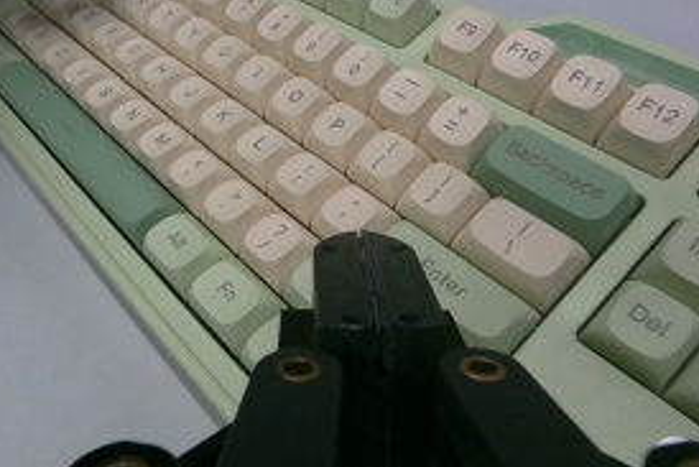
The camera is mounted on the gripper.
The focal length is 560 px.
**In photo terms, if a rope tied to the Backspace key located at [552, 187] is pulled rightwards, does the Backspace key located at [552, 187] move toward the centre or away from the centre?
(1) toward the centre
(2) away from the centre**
2

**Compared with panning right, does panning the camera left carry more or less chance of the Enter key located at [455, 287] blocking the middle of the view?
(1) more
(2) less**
2

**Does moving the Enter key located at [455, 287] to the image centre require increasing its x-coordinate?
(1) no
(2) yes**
1

